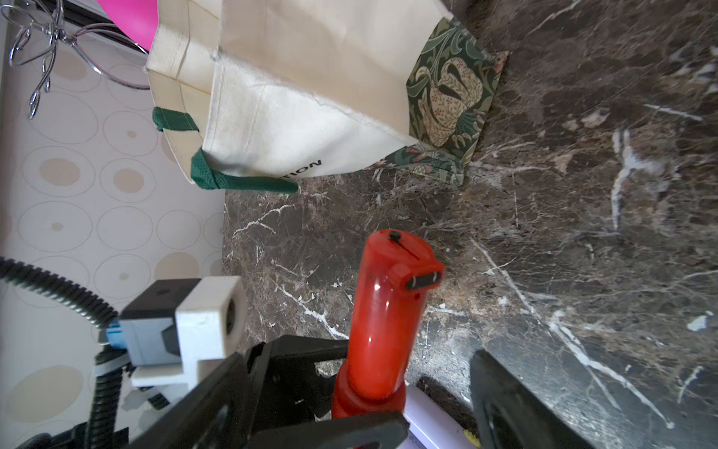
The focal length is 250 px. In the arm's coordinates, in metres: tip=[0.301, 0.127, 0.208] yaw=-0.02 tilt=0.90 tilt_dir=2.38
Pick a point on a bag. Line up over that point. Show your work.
Bag: pixel (295, 89)
Where the gripper would land: (411, 340)
Gap right in the picture ≈ -0.053 m
Gap up in the picture ≈ 0.126 m
Picture right, in the arm's axes = (cos(yaw), sin(yaw)) = (cos(-0.02), sin(-0.02)) = (1.000, -0.020)
Picture up, in the arm's axes = (-sin(yaw), cos(yaw)) = (0.020, 1.000)
Move = gap right × picture right + gap up × picture up = -0.053 × (1.000, -0.020) + 0.126 × (0.020, 1.000) = (-0.050, 0.127) m
Target = tip + move = (0.301, 0.127) + (-0.050, 0.127) = (0.251, 0.254) m
Distance to move = √((-0.050)² + 0.127²) = 0.136 m
Lined up already (within 0.02 m)? 0.136 ≥ 0.02, so no
